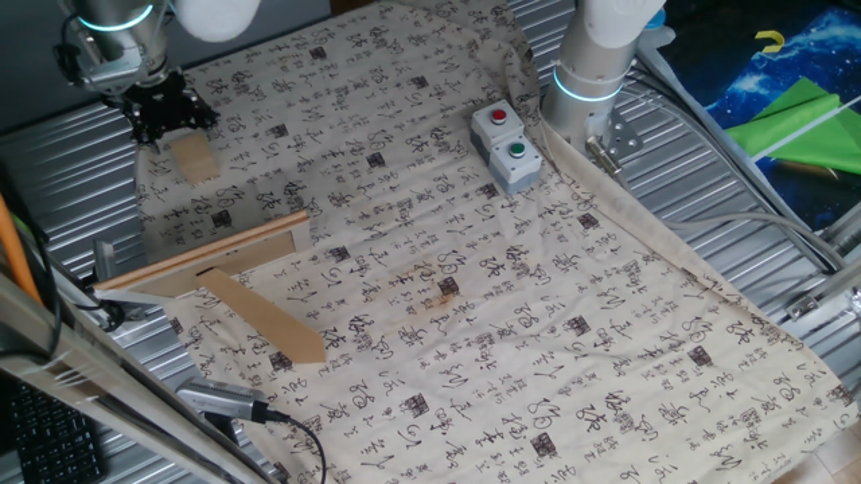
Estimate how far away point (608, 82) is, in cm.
104.8
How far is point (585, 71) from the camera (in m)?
1.029
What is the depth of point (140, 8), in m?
0.829
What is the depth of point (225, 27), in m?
0.780
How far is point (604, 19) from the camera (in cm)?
92.4
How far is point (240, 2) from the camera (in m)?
0.762
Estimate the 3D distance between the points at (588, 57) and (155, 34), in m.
0.656
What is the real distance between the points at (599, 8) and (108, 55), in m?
0.707
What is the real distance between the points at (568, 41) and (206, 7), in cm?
57.0
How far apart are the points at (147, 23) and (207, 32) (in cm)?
14.7
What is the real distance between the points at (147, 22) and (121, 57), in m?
0.062
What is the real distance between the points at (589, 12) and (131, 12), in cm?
64.3
